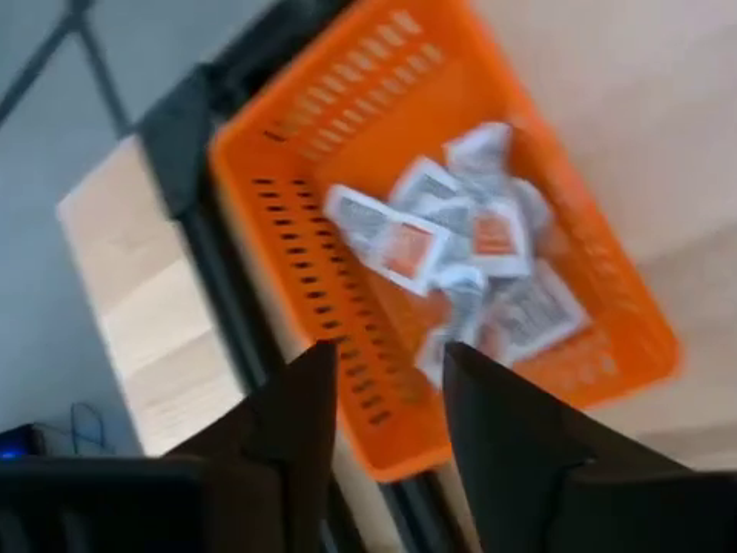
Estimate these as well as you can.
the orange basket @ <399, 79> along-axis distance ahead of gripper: 129 millimeters
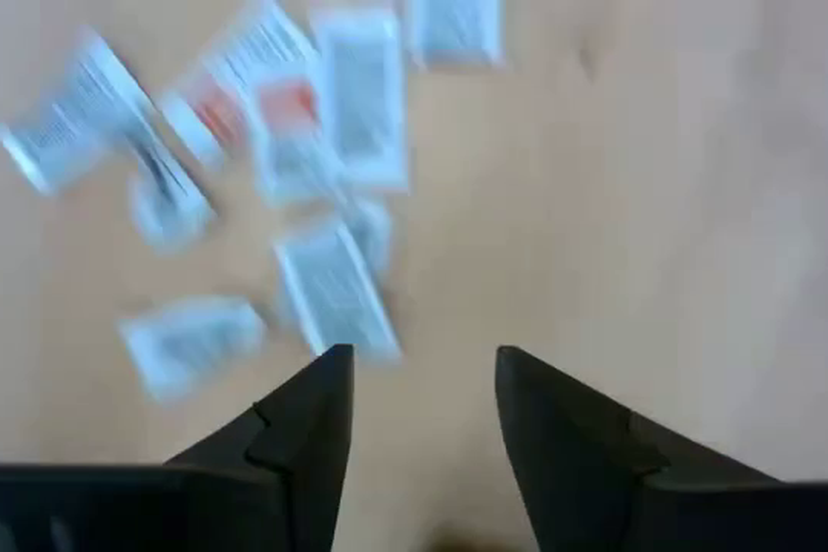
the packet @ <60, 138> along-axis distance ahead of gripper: 119 millimeters
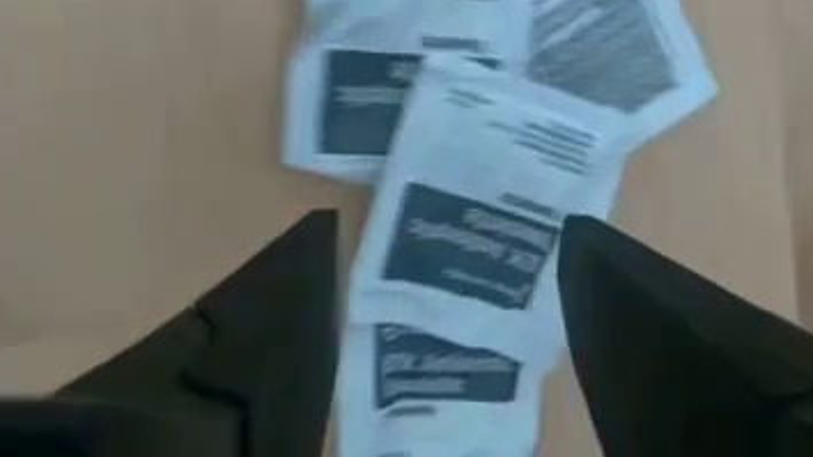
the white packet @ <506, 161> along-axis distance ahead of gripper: 48 millimeters
